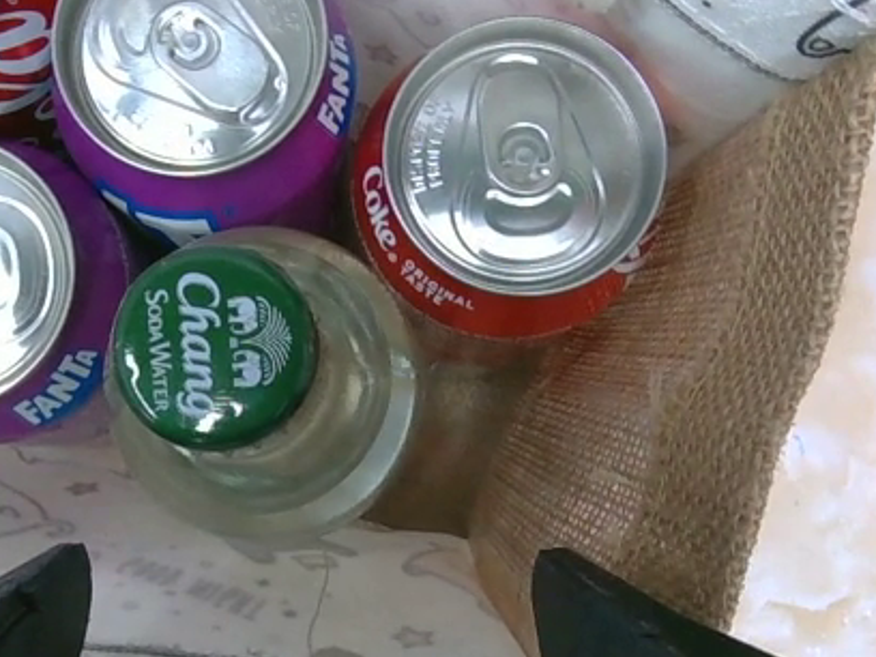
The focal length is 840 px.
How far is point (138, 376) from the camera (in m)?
0.11
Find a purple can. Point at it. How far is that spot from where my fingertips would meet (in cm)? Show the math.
Where the fingertips would meet: at (311, 559), depth ≈ 14.9 cm
Purple can: at (200, 50), depth ≈ 16.2 cm
Forward = object depth − fingertip depth = 16.2 − 14.9 = 1.3 cm
Right of the fingertips ≈ -2.2 cm
Down from the fingertips ≈ -9.7 cm
Distance = √(forward² + right² + down²) = √(1.3² + (-2.2)² + (-9.7)²) = 10.0 cm
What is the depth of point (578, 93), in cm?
16.0
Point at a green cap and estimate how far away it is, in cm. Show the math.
Location: (215, 340)
Edges: (112, 347), (316, 347)
Apparent span = 316 − 112 = 204 px
Actual span ≈ 2.7 cm
Depth = focal length × actual span / apparent span = 840 × 2.7 / 204 = 11.1 cm
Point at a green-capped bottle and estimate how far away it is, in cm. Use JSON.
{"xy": [263, 374], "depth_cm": 10.8}
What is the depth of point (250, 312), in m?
0.11
